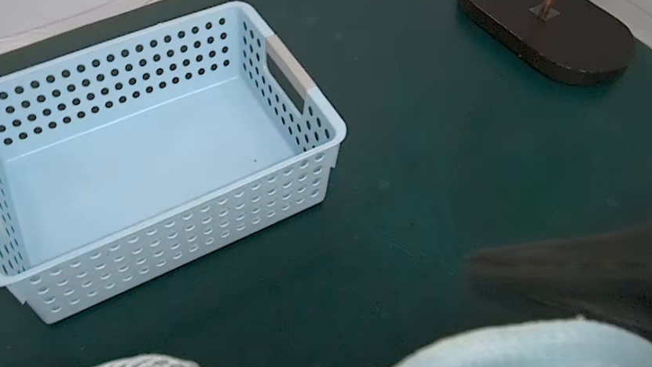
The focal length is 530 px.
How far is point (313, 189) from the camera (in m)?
0.472
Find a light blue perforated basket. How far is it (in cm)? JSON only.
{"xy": [141, 149], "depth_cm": 53.5}
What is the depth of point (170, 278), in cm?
45.8
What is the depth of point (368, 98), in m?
0.573
